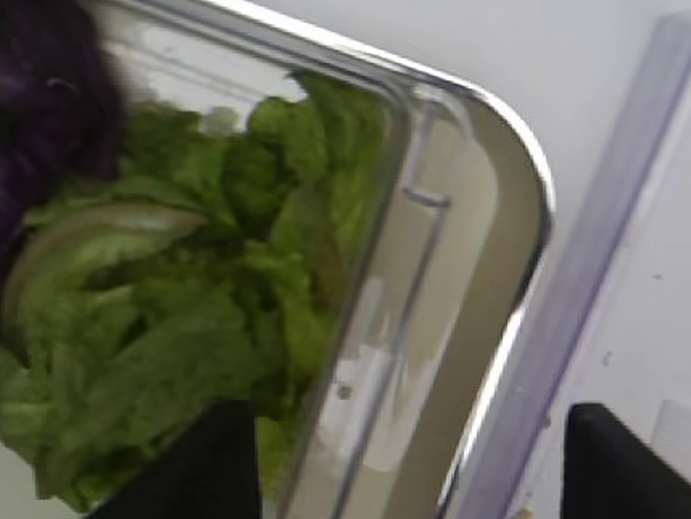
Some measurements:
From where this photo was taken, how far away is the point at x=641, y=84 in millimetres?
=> ~190 mm
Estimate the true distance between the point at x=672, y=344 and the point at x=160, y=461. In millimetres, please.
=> ~152 mm
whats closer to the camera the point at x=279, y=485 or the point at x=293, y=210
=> the point at x=293, y=210
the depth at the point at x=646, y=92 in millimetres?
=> ~191 mm
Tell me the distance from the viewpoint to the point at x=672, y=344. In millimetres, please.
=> ~205 mm
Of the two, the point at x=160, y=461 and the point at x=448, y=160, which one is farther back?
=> the point at x=448, y=160
